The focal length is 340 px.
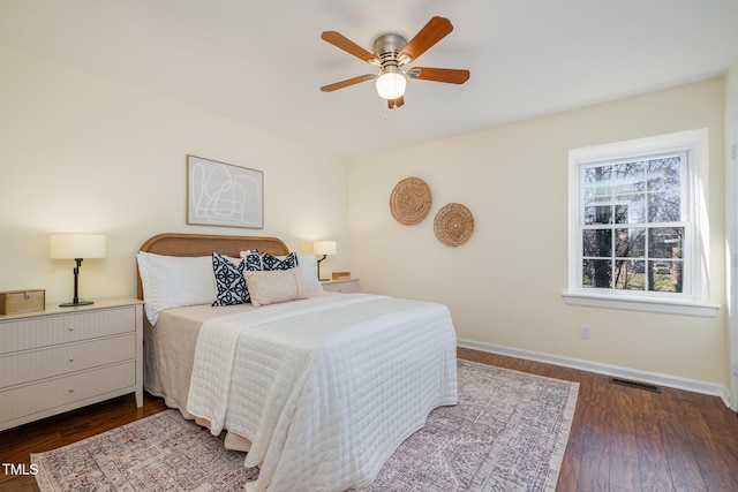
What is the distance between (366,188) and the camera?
15.5ft

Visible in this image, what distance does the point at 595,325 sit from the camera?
309cm

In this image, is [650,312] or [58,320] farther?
[650,312]

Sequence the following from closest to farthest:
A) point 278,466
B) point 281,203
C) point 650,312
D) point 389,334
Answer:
point 278,466
point 389,334
point 650,312
point 281,203

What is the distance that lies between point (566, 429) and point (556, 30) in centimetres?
243

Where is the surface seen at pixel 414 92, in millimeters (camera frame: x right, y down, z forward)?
(379, -1276, 2807)

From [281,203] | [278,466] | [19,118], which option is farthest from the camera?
[281,203]

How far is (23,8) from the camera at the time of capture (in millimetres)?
1848

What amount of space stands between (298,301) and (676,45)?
10.3ft

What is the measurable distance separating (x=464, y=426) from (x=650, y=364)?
1934 millimetres

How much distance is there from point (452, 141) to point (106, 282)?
3613 mm

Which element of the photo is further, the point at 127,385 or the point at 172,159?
the point at 172,159

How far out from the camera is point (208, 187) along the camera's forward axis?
10.7 ft

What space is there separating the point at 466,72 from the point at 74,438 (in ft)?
10.5

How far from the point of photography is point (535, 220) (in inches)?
134

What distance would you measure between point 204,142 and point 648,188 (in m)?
4.10

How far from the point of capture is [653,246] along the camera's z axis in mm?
2973

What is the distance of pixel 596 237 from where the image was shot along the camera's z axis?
3.23 meters

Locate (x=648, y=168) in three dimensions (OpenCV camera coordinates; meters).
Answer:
(2.50, -0.69, 3.01)

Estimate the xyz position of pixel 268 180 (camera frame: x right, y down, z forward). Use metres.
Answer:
(-1.14, -0.74, 3.82)

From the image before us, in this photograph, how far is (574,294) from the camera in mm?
3172

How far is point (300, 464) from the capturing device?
143 centimetres

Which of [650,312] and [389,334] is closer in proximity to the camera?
[389,334]
